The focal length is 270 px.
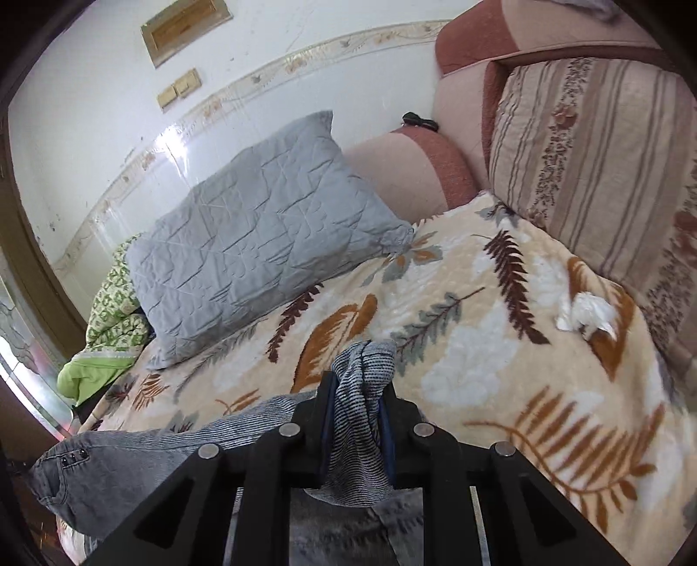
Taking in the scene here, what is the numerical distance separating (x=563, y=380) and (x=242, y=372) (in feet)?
1.40

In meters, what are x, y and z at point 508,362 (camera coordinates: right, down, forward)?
(0.153, 0.054, 0.229)

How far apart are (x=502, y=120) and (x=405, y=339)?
0.51 metres

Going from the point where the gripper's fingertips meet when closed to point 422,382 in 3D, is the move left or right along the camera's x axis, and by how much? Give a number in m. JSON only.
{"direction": "right", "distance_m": 0.069}

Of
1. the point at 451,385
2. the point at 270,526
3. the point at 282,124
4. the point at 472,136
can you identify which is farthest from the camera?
the point at 282,124

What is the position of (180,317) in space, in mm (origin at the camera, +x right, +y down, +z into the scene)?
(-356, 20, 465)

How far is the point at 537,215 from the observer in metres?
0.35

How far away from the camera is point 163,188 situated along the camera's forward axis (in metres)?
0.71

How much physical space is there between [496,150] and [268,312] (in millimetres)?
582

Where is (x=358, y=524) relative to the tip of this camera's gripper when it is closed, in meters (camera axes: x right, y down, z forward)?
(0.003, 0.137, 0.031)

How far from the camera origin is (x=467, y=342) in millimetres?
272

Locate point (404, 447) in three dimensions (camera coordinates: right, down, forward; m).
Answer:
(0.015, 0.043, 0.073)

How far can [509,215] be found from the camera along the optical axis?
41.2 cm

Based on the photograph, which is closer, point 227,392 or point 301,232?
point 227,392

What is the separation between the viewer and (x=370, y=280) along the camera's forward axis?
445mm

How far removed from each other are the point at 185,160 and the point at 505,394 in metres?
1.03

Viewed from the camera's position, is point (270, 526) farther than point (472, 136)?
No

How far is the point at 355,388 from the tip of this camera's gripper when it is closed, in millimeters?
23

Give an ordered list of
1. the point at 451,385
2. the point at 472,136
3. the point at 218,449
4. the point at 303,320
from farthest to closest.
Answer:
the point at 472,136, the point at 303,320, the point at 451,385, the point at 218,449

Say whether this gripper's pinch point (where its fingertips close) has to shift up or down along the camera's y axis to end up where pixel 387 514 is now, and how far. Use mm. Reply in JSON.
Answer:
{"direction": "down", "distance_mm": 126}

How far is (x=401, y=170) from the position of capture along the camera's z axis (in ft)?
1.81

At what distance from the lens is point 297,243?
1.477ft

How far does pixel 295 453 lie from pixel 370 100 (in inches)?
36.21

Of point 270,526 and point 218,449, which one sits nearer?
point 270,526

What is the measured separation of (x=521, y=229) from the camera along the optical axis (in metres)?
0.37

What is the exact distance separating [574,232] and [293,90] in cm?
83.5

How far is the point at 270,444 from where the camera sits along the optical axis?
0.07 meters
